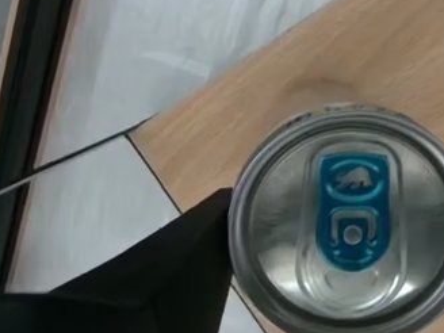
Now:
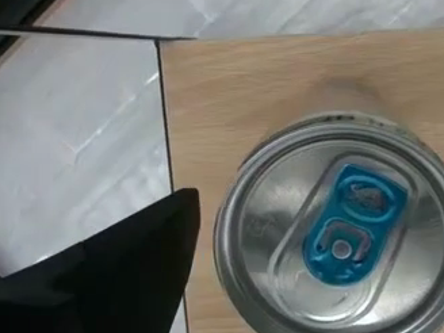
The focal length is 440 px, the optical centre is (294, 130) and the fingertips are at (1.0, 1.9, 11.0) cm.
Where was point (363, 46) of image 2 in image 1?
[295, 42]
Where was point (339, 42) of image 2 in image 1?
[273, 50]
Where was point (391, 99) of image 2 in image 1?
[345, 74]
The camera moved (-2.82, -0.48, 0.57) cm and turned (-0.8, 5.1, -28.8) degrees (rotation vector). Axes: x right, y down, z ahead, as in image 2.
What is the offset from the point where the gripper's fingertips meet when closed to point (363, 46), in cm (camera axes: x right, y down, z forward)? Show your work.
Same point in image 1: (295, 42)
Lens distortion: small
Corrected for the turn = (295, 42) rotated by (0.8, -5.1, 28.8) degrees = (301, 38)
Disparity in x = 301 - 363 = -62 px
Pixels from centre = 301 - 294 = 7 px
Depth = (focal length × move right - pixels from centre × move ahead) / disparity = (440 × (-2.82) - 7 × 0.57) / (-62) = (-1240.8 - 3.99) / (-62) = -1244.79 / (-62) = 20.1 cm
Right of the camera = (x - centre x) × depth / focal length = (363 - 294) × 20.1 / 440 = 3.2 cm
Down from the camera = (y - centre y) × depth / focal length = (46 - 130) × 20.1 / 440 = -3.8 cm
Offset = (right, down, depth) - fingertips = (3.2, -3.8, 20.1) - (1.0, 1.9, 11.0) = (2.2, -5.7, 9.1) cm
Would closing now pinch that exact spot? no
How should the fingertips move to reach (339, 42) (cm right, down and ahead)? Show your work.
Same point in image 1: (273, 50)
Lens distortion: small
Corrected for the turn = (273, 50) rotated by (0.8, -5.1, 28.8) degrees = (278, 34)
Disparity in x = 278 - 339 = -61 px
Pixels from centre = 278 - 294 = -16 px
Depth = (focal length × move right - pixels from centre × move ahead) / disparity = (440 × (-2.82) - (-16) × 0.57) / (-61) = (-1240.8 - (-9.12)) / (-61) = -1231.68 / (-61) = 20.2 cm
Right of the camera = (x - centre x) × depth / focal length = (339 - 294) × 20.2 / 440 = 2.1 cm
Down from the camera = (y - centre y) × depth / focal length = (42 - 130) × 20.2 / 440 = -4.0 cm
Offset = (right, down, depth) - fingertips = (2.1, -4.0, 20.2) - (1.0, 1.9, 11.0) = (1.1, -5.9, 9.2) cm
Would closing now pinch that exact spot? no
